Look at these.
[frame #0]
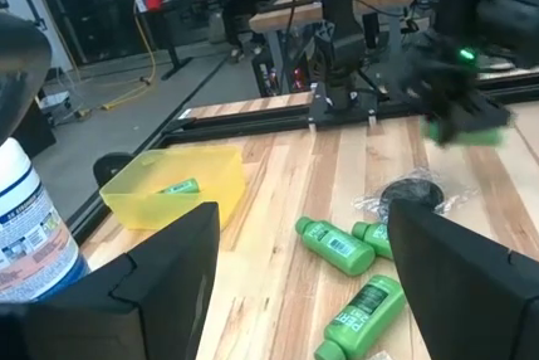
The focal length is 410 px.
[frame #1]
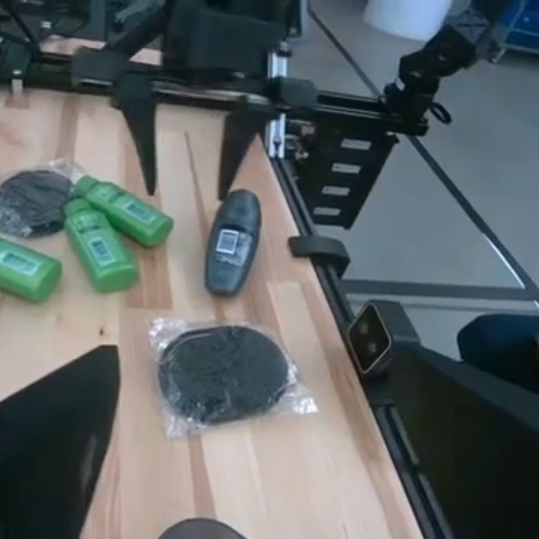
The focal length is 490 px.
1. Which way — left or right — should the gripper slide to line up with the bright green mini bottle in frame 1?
Left.
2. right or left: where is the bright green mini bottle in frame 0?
Right.
